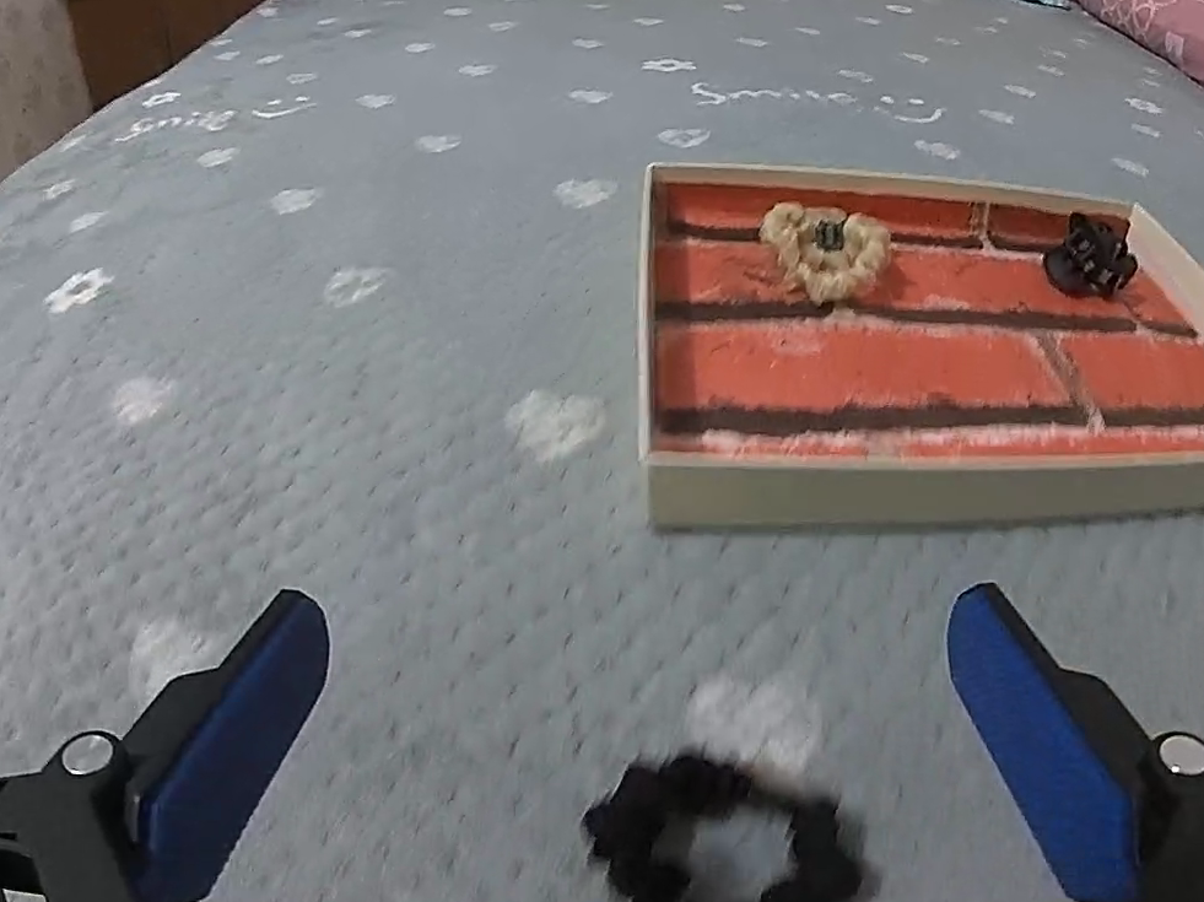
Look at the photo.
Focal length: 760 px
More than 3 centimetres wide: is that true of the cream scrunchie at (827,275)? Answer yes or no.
Yes.

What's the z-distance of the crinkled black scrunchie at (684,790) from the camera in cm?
Approx. 18 centimetres.

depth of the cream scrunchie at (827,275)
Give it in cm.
Approx. 36 centimetres.

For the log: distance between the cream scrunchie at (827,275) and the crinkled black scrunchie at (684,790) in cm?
Approx. 26 centimetres.

